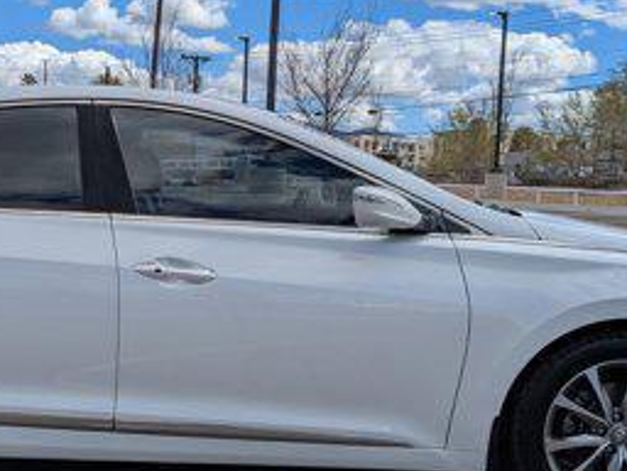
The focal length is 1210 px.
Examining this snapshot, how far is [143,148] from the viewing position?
14.7 feet

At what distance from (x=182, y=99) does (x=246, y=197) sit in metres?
0.47

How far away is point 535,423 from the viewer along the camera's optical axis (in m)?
4.45

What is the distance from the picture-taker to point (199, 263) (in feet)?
14.0

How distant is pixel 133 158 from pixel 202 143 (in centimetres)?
26

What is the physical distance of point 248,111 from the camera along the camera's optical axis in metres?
4.55

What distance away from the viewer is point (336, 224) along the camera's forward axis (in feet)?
14.5

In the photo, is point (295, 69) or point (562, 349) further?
point (295, 69)

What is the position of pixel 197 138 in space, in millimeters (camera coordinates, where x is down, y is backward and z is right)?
(-360, -4500, -434)

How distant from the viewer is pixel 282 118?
467 centimetres

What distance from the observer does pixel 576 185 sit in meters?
61.0

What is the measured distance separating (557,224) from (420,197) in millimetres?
694

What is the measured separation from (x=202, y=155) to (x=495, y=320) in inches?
47.7

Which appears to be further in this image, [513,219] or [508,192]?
[508,192]

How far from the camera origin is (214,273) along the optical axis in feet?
13.9

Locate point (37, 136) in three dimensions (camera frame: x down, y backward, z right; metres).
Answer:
(-0.38, -4.48, -1.03)

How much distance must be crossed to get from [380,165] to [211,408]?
1.11 meters

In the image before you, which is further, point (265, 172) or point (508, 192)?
point (508, 192)

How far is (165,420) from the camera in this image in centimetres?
427

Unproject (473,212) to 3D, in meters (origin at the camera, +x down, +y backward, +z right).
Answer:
(-0.08, -4.56, 0.58)

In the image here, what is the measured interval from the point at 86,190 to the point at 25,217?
0.25 meters
